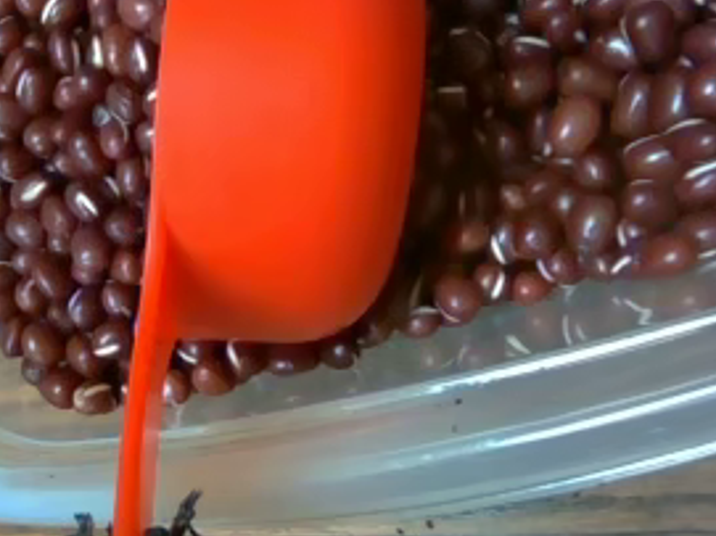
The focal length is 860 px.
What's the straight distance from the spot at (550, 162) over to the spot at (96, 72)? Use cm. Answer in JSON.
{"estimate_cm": 6.8}
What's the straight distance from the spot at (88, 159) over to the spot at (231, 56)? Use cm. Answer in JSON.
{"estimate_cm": 4.2}
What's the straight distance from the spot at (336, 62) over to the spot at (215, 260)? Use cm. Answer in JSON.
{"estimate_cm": 2.7}
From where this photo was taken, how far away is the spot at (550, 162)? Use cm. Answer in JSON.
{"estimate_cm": 12.5}
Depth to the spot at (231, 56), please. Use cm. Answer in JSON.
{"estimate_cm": 9.8}
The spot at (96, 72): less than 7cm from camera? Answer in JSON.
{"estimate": false}
